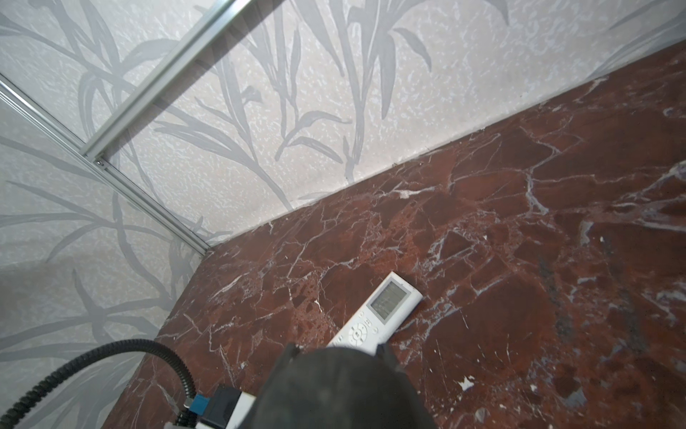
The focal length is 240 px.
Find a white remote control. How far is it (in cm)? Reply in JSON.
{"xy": [394, 300], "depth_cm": 30.7}
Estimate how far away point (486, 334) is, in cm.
24.7
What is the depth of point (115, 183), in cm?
69.2
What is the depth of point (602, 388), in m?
0.185
